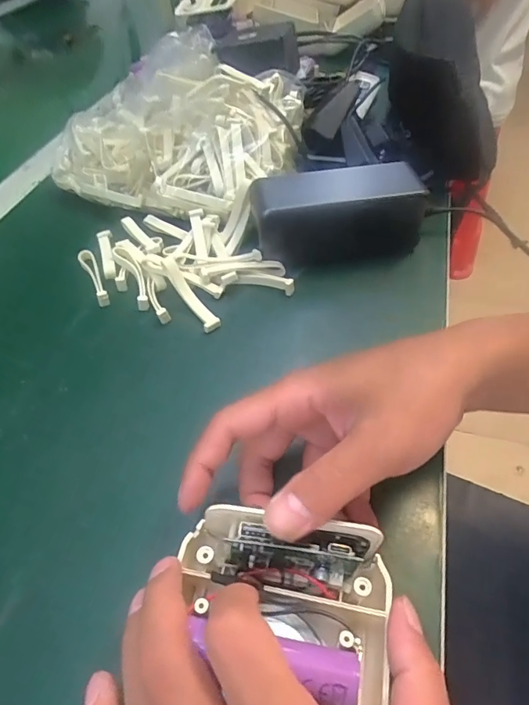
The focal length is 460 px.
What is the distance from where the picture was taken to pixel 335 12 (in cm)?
67.7

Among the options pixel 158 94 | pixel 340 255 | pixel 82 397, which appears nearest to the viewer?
pixel 82 397

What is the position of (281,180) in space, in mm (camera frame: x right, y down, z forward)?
(13, -132, 352)

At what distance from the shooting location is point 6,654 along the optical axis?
0.671ft

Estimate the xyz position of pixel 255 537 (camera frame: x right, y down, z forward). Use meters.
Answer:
(-0.004, 0.075, 0.185)

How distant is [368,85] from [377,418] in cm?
44.2

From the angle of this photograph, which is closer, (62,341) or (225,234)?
(62,341)

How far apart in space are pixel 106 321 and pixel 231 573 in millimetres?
207

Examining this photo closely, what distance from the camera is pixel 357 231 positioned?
0.349m

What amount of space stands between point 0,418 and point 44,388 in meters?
0.030

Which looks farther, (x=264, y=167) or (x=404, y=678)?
(x=264, y=167)

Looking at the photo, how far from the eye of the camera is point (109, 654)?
8.47 inches

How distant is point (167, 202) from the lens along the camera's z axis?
388mm

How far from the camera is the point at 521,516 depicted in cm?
43.7

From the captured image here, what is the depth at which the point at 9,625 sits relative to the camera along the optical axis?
213 mm

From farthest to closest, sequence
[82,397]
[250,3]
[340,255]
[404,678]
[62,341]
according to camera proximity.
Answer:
1. [250,3]
2. [340,255]
3. [62,341]
4. [82,397]
5. [404,678]

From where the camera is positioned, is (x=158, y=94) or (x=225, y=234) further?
(x=158, y=94)

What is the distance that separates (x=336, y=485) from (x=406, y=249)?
24.5cm

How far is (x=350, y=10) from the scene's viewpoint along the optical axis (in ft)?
2.201

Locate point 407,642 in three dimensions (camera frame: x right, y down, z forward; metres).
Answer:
(0.053, 0.108, 0.171)

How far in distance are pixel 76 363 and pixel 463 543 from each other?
0.347m

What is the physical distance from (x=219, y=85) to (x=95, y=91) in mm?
902

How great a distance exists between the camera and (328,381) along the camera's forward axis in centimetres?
20.6
